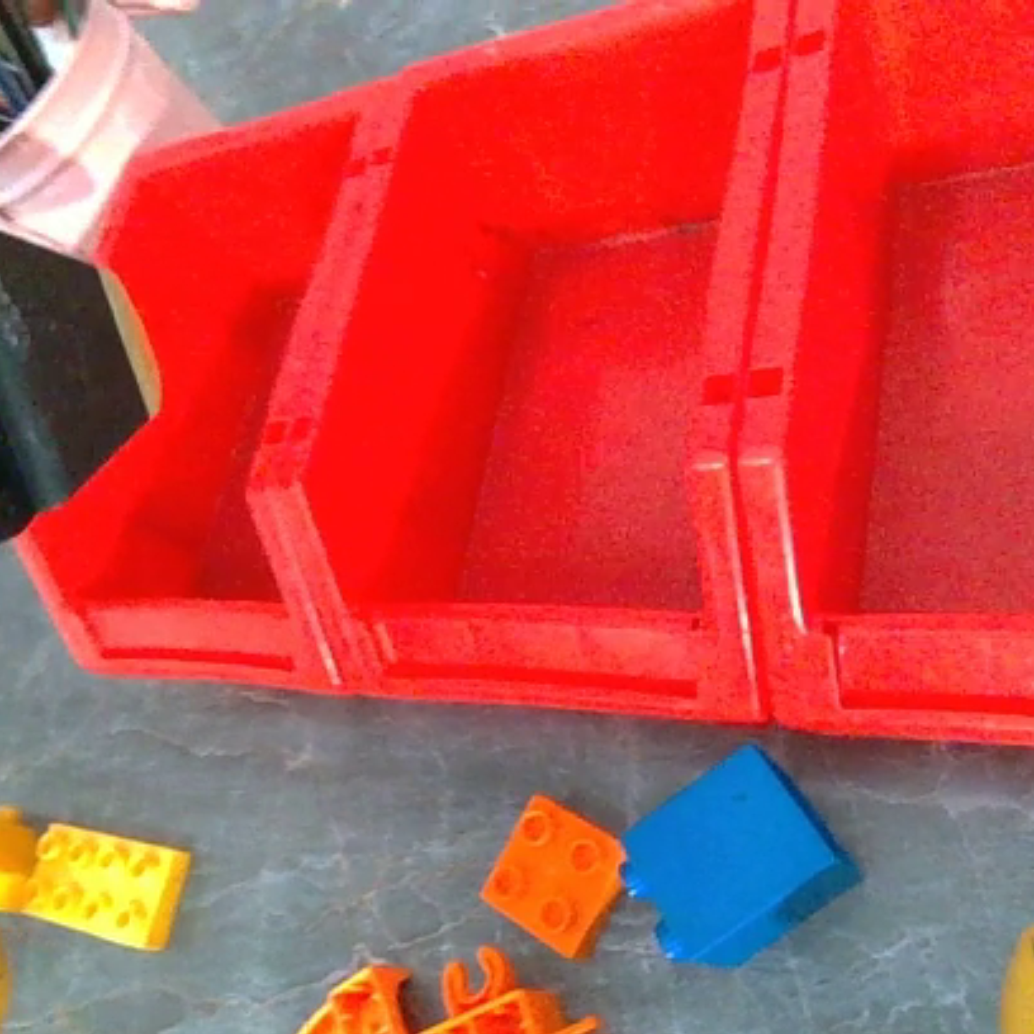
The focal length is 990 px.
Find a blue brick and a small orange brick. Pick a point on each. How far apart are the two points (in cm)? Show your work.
Blue brick: pixel (733, 860), depth ≈ 21.3 cm
Small orange brick: pixel (553, 880), depth ≈ 25.5 cm
Difference across the image ≈ 4.0 cm
Depth difference = 25.5 − 21.3 = 4.2 cm
Straight-line distance = √(difference across the image² + depth difference²) = √(4.0² + 4.2²) = 5.8 cm
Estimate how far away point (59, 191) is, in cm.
35.2
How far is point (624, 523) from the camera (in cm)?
29.1
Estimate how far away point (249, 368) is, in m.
0.393
